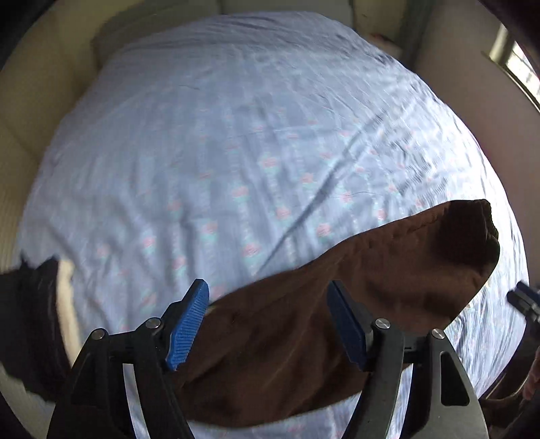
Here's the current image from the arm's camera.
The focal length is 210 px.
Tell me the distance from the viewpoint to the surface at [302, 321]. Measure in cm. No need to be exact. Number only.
20

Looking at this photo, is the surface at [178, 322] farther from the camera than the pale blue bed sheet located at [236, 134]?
no

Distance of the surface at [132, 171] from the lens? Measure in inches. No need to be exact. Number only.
12

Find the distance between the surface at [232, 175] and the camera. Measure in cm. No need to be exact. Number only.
29

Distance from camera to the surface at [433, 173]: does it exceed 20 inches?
no

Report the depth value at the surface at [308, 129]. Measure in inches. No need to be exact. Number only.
13

